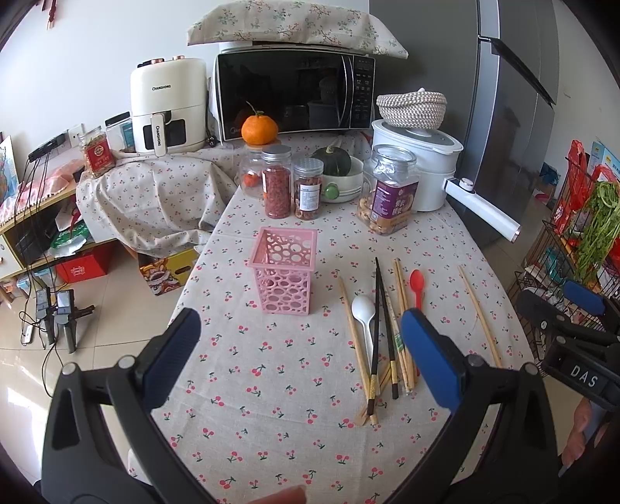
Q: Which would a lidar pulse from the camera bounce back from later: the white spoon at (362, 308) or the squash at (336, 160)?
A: the squash
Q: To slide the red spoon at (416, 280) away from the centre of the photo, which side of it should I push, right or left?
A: left
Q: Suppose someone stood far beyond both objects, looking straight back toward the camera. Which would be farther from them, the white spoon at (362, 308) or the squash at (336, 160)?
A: the white spoon
